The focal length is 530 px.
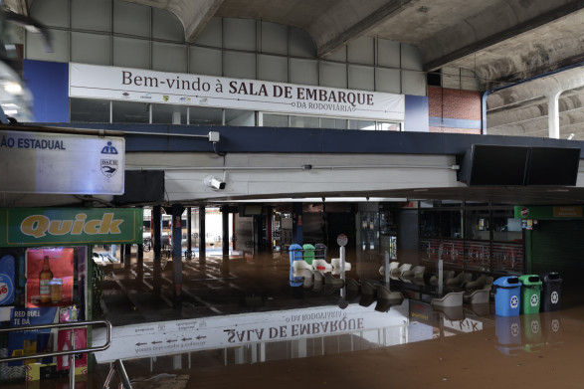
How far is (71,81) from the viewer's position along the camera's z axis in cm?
2143

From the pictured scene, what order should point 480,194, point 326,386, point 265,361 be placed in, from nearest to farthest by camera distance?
point 326,386, point 265,361, point 480,194

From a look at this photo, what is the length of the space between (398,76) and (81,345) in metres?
22.5

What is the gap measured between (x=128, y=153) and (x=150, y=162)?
0.41 meters

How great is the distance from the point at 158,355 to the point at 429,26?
2075cm

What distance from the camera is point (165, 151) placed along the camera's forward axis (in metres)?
9.92

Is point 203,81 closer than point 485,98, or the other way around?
point 203,81

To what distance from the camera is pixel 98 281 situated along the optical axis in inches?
707

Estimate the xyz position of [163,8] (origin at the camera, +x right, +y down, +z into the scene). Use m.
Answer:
(-5.55, -8.06, 23.04)

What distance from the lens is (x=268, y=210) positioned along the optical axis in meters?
36.6

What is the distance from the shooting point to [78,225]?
27.5ft

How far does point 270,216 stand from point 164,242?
8.84m

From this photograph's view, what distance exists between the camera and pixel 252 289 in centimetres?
1993

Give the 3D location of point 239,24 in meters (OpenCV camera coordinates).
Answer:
(-2.43, -7.89, 24.54)

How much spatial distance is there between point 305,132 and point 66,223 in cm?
491

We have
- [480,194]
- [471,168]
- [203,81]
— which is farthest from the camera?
[203,81]

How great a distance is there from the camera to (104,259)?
34771 millimetres

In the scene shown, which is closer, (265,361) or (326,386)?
(326,386)

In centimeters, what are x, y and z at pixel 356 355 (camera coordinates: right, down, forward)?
(126, 312, 1018)

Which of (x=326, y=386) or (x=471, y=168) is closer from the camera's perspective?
(x=326, y=386)

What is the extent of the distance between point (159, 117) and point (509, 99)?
2212 cm

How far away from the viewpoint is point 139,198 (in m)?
9.01

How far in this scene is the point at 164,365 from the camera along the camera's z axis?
9798 millimetres
